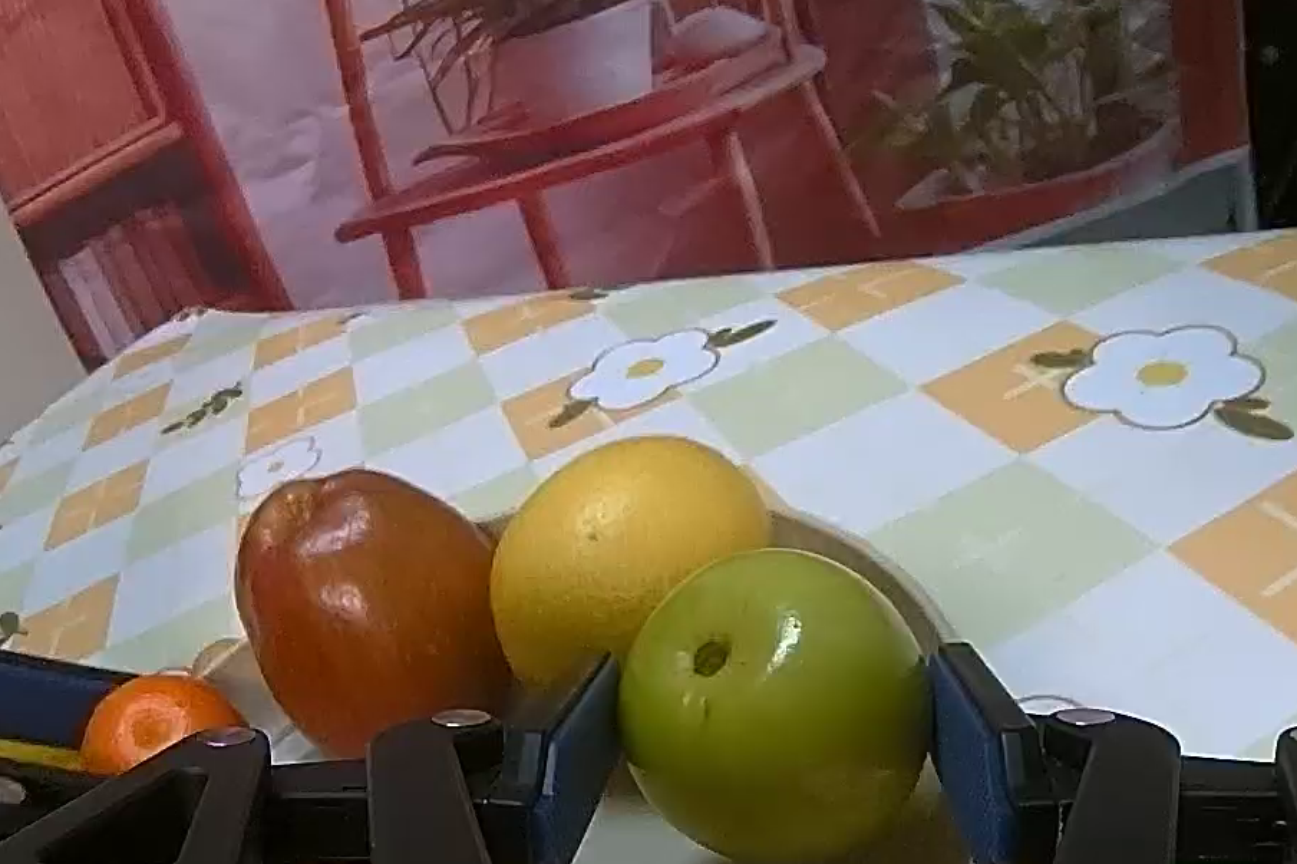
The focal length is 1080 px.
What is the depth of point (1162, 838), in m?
0.074
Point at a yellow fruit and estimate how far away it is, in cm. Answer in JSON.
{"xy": [627, 550], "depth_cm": 18.7}
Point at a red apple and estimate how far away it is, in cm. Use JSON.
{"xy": [366, 607], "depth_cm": 19.5}
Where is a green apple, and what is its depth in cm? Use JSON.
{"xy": [775, 701], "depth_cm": 12.1}
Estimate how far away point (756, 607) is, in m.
0.129
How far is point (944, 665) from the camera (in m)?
0.128
